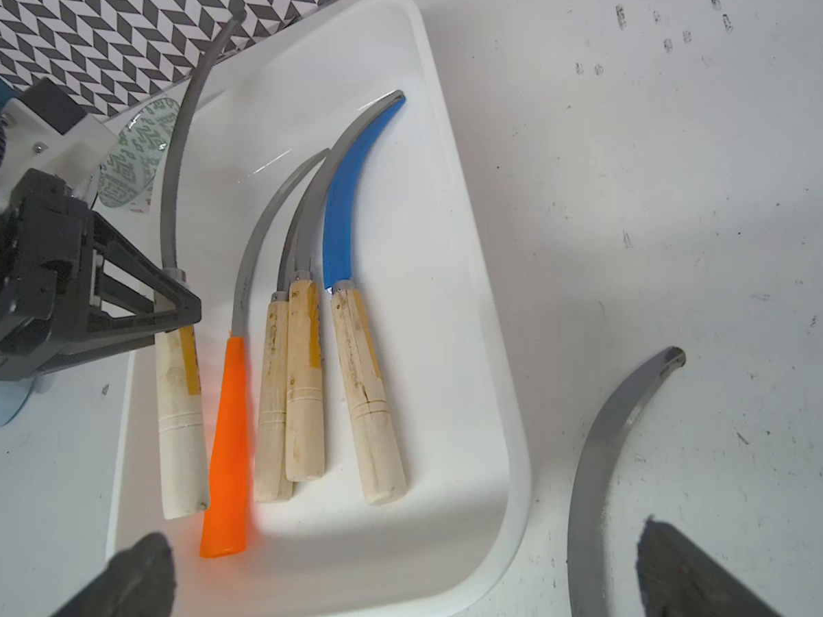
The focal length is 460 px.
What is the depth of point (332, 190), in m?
0.35
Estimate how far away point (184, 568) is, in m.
0.28
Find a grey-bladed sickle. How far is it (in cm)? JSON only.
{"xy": [586, 570], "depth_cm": 20.4}
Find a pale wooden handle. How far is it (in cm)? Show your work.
Pixel: (381, 470)
Endpoints: (339, 284), (388, 502)
Size in the image = √((388 - 339)² + (502 - 284)²) = 223 px
Actual size ≈ 13.1 cm
Distance from the camera = focal length × actual size / size in the image = 460 × 13.1 / 223 = 27.0 cm
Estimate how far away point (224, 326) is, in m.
0.37
